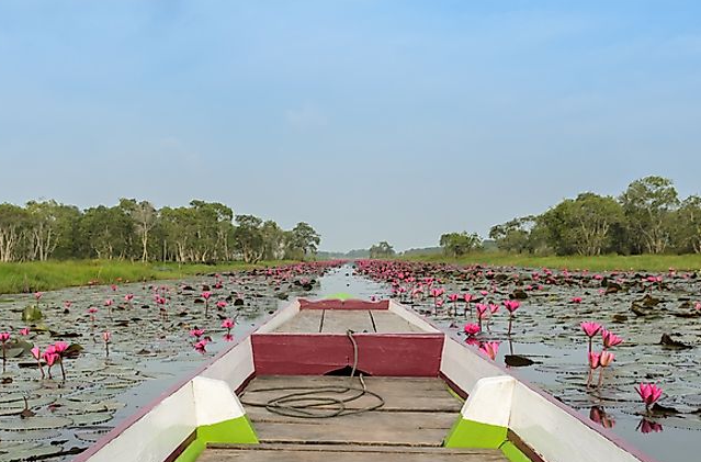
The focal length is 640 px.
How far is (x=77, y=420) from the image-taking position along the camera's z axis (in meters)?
3.90

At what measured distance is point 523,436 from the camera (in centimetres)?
257

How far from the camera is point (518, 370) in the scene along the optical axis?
5.89 m

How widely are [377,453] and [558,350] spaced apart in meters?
4.74

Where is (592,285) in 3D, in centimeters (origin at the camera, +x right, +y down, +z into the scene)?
(581, 132, 1592)

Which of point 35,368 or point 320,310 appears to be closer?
point 35,368

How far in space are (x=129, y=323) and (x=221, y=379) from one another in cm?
643

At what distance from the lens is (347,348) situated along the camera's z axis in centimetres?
422

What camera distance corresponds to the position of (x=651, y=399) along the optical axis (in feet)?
11.4

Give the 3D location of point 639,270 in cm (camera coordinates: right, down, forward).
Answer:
(1029, 142, 2375)

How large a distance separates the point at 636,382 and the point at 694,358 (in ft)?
4.05

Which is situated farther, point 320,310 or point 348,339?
point 320,310

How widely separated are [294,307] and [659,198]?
170ft

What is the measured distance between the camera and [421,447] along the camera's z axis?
262cm

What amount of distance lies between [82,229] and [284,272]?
39.5 metres

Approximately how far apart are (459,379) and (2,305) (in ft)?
35.5

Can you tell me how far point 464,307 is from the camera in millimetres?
11291

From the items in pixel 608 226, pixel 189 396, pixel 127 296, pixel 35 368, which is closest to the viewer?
pixel 189 396

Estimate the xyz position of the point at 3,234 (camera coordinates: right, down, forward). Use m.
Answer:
(-28.42, 0.31, 50.51)

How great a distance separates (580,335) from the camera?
7.80 meters

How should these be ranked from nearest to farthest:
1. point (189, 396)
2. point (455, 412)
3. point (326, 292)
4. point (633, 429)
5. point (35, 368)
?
point (189, 396) → point (455, 412) → point (633, 429) → point (35, 368) → point (326, 292)

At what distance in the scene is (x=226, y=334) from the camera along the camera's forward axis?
795 centimetres

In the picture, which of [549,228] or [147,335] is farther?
[549,228]
